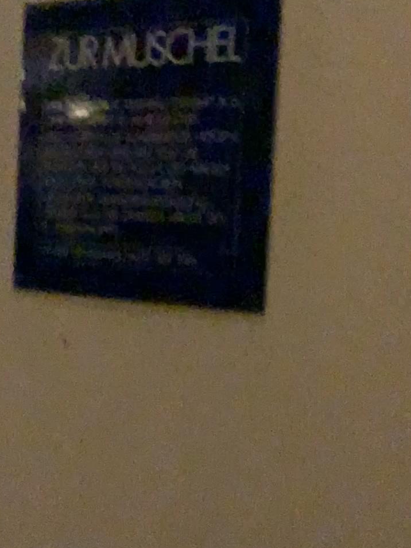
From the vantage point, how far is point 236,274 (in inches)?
31.1

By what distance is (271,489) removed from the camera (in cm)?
78

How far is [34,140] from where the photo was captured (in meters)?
0.90

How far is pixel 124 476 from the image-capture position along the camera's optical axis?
2.80 ft

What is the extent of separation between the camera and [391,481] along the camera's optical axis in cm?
73

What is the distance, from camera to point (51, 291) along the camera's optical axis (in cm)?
89

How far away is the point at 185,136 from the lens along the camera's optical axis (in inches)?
31.9

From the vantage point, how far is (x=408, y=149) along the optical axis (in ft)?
2.35

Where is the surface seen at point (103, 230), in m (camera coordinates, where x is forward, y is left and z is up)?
(0.86, 0.09, 0.04)

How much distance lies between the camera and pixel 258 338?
0.78 metres

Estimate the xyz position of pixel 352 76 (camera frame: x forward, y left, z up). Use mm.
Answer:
(737, -118, 158)
